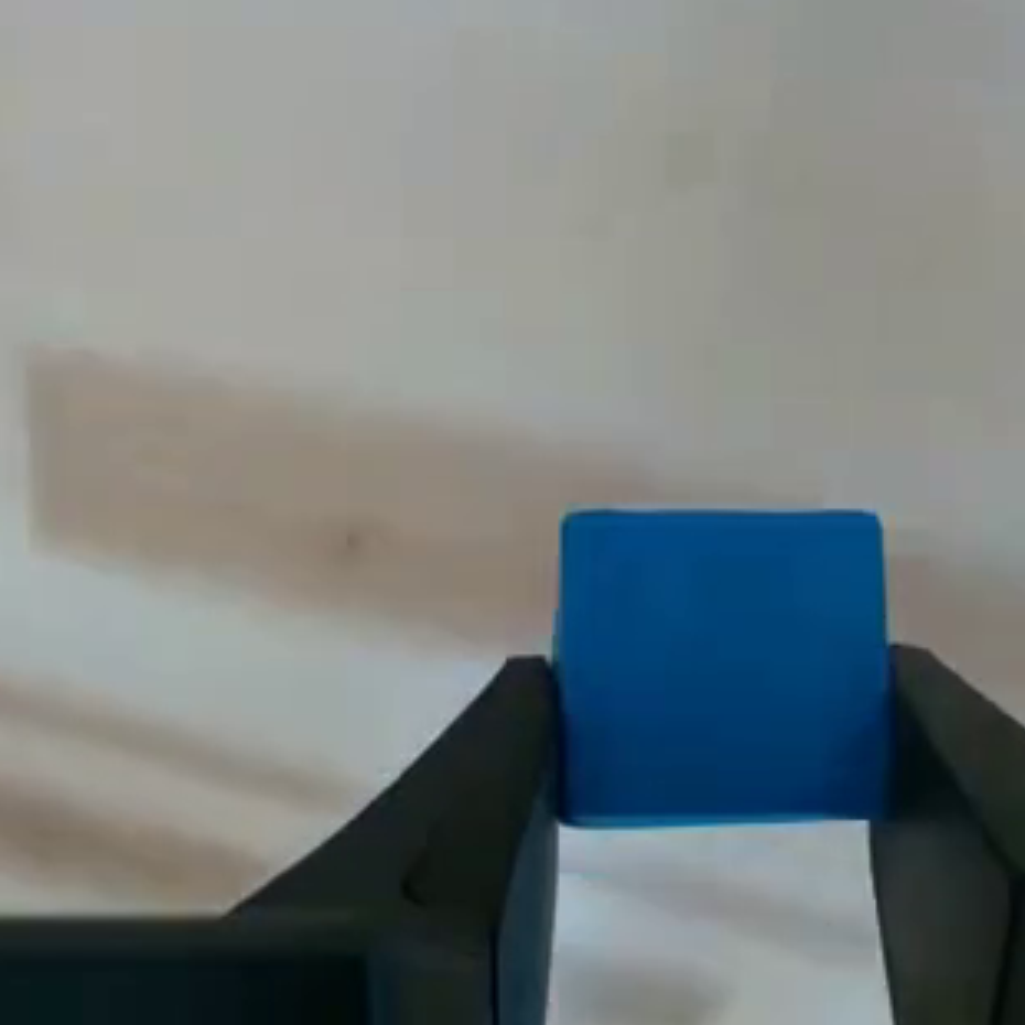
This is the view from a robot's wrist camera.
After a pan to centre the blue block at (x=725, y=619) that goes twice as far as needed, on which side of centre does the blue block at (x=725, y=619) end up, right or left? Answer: Left
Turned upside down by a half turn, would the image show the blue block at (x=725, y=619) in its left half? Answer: Yes
